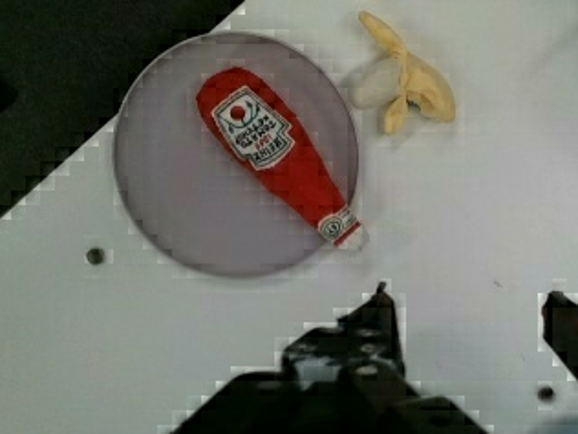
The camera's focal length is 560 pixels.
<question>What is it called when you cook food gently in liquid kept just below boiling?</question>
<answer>Simmering</answer>
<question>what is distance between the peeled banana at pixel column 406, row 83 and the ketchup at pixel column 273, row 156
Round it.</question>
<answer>about 15 cm</answer>
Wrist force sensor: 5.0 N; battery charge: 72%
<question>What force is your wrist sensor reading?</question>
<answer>My wrist force sensor reads 5.0 N.</answer>
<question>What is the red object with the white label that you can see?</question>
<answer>A ketchup bottle, possibly a toy</answer>
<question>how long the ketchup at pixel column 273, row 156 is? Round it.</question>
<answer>about 22 cm</answer>
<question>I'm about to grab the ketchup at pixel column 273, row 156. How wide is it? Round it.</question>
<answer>about 6 cm</answer>
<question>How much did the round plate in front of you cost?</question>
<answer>I can't tell from the photo</answer>
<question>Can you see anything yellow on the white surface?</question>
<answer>Yes, there is</answer>
